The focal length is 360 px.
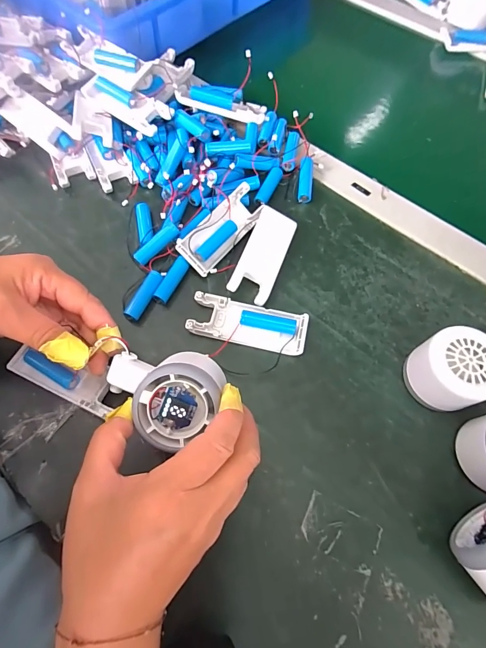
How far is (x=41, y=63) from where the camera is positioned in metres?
0.391

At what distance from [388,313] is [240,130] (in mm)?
276

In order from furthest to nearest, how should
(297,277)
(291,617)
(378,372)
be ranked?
(297,277)
(378,372)
(291,617)

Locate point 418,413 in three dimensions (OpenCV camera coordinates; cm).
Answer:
(14.8, 7.5, 30.0)

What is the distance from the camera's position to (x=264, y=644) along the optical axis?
23.4 centimetres

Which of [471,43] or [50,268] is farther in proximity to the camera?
[471,43]

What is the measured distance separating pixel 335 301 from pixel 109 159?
0.299 m

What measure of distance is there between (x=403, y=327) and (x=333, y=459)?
0.454 feet

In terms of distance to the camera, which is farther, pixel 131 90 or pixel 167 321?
pixel 131 90

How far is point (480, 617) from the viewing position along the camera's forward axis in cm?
24.2

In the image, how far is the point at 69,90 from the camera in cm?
42.2

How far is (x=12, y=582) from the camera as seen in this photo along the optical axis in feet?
0.696

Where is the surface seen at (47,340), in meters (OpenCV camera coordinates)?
(-0.129, 0.011, 0.234)

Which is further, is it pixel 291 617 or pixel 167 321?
pixel 167 321

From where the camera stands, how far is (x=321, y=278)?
354mm

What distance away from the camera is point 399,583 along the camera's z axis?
0.822ft

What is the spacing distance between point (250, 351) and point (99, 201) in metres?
0.239

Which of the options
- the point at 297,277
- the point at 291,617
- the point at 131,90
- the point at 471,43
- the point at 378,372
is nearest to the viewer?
the point at 291,617

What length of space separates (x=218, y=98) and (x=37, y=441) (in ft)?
1.315

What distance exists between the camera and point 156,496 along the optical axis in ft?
0.611

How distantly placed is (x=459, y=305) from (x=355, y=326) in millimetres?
107

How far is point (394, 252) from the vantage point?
0.364 m

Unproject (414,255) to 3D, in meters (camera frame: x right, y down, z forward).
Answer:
(0.176, -0.071, 0.364)
